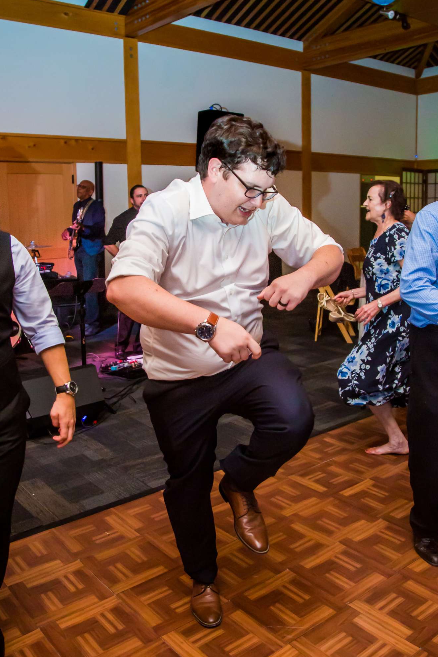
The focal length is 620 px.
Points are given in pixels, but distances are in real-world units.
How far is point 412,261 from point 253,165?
77cm

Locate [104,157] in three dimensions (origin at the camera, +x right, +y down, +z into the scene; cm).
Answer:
(-146, -218, 800)

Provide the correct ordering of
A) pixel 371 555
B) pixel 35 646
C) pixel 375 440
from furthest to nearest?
pixel 375 440
pixel 371 555
pixel 35 646

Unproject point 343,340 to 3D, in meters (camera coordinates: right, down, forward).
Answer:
(1.43, 0.14, 7.10)

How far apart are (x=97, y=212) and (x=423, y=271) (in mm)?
5775

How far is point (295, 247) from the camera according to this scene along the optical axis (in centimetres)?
204

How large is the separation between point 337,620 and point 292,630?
164mm

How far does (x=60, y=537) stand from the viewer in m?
2.62

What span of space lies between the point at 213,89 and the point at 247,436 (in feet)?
21.2

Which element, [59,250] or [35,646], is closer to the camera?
[35,646]

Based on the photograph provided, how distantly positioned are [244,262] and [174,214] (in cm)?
28

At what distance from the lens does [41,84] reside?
23.9 feet

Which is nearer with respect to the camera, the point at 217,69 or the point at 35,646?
the point at 35,646

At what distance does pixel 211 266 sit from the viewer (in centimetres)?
182

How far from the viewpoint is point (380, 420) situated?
3496 millimetres

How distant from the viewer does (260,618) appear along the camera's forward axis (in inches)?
80.4

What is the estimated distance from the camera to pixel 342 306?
3.80m

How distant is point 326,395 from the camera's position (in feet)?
15.6

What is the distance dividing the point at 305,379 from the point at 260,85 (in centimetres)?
598

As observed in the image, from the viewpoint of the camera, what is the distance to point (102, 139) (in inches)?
312

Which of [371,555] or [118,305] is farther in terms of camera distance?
[371,555]

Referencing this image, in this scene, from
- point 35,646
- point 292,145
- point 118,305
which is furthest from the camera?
point 292,145

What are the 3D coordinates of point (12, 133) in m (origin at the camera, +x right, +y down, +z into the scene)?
(-2.37, -2.24, 7.18)
